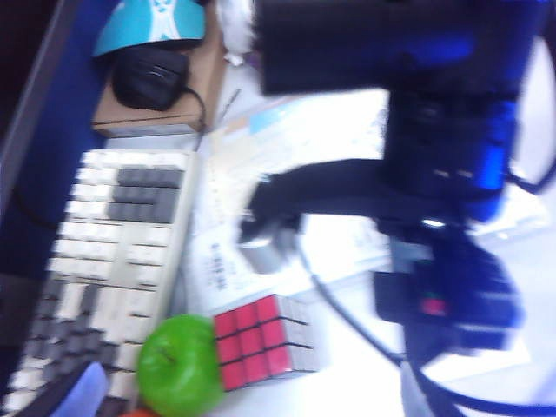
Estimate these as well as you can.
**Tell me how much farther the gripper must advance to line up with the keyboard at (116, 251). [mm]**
264 mm.

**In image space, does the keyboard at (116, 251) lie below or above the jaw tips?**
Above.

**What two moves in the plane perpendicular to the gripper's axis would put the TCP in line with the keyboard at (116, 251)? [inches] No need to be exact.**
6 in to the left and 6 in down.

